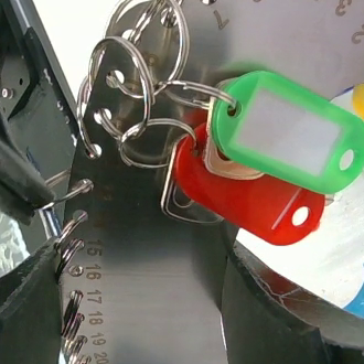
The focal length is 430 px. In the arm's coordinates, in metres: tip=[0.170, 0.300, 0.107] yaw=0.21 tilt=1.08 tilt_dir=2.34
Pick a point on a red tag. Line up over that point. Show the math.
Red tag: pixel (260, 211)
Going straight down, the gripper lands at: (279, 223)
Offset right in the picture ≈ 0.046 m (as if seen from straight overhead; perspective puts the point's pixel left of the landing spot)
Offset up in the picture ≈ 0.015 m
Picture right, in the arm's axes = (cos(yaw), sin(yaw)) = (cos(0.21), sin(0.21)) = (0.978, 0.208)
Picture up, in the arm's axes = (-sin(yaw), cos(yaw)) = (-0.208, 0.978)
Move = offset right × picture right + offset up × picture up = 0.046 × (0.978, 0.208) + 0.015 × (-0.208, 0.978) = (0.042, 0.024) m
New position = tip + move = (0.170, 0.300) + (0.042, 0.024) = (0.212, 0.324) m
Distance to move = √(0.042² + 0.024²) = 0.048 m
Already lined up (within 0.02 m)? 0.048 ≥ 0.02, so no
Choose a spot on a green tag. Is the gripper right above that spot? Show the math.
Green tag: pixel (293, 139)
Going straight down, the gripper lands at: (279, 223)
Offset right in the picture ≈ 0.057 m
Offset up in the picture ≈ 0.033 m
Picture right, in the arm's axes = (cos(yaw), sin(yaw)) = (cos(0.21), sin(0.21)) = (0.978, 0.208)
Picture up, in the arm's axes = (-sin(yaw), cos(yaw)) = (-0.208, 0.978)
Move = offset right × picture right + offset up × picture up = 0.057 × (0.978, 0.208) + 0.033 × (-0.208, 0.978) = (0.049, 0.044) m
New position = tip + move = (0.170, 0.300) + (0.049, 0.044) = (0.219, 0.344) m
Distance to move = √(0.049² + 0.044²) = 0.066 m
Lined up (within 0.02 m)? 0.066 ≥ 0.02, so no
